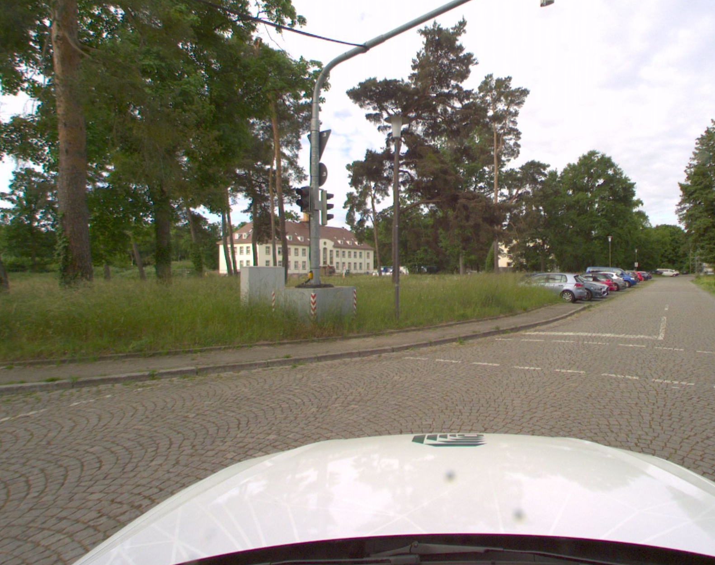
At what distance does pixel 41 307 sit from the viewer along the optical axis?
10.0 meters

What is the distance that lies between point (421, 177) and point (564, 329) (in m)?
13.2

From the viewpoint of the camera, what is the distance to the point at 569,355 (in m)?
7.38

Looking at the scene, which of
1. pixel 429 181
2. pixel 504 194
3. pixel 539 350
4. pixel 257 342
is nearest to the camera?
pixel 539 350

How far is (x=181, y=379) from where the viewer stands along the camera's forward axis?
7579 mm

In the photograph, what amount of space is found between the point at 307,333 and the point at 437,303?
447cm

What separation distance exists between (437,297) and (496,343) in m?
3.55

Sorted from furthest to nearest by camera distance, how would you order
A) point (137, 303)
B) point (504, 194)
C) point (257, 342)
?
point (504, 194) > point (137, 303) > point (257, 342)

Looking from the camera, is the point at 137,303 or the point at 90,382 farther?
the point at 137,303

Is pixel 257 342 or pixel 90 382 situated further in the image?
pixel 257 342

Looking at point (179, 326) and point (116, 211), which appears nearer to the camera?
point (179, 326)

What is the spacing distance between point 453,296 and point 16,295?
10946 mm

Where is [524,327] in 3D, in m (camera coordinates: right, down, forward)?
(4.75, 1.25, 11.72)

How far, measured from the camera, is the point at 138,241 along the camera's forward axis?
22.7 metres

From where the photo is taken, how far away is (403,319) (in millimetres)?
11360

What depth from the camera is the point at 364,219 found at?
258ft

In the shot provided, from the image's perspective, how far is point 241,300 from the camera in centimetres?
1058

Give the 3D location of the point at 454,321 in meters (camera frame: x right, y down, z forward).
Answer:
(2.81, 1.08, 12.10)

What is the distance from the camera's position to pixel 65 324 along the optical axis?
9173 mm

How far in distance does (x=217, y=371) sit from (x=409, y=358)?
3.20 m

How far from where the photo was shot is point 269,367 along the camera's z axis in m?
8.14

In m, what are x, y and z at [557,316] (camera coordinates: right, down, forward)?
(6.65, 1.14, 13.56)

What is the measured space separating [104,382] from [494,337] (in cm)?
762
